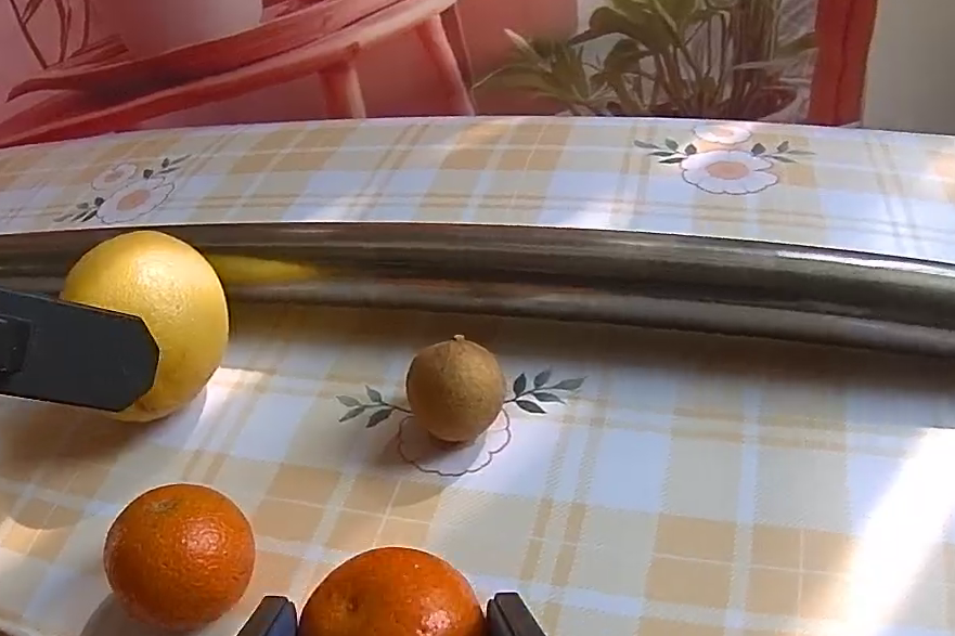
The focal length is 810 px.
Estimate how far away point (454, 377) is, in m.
0.21
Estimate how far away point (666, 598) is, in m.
0.18
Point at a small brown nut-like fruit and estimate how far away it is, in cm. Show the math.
Position in the image: (455, 384)
Endpoints: (439, 342), (473, 438)
Apparent size = √((473 − 439)² + (438 − 342)²) = 102 px
Physical size ≈ 2.7 cm
Distance = focal length × physical size / apparent size = 810 × 2.7 / 102 = 21.4 cm
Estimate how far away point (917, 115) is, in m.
1.03
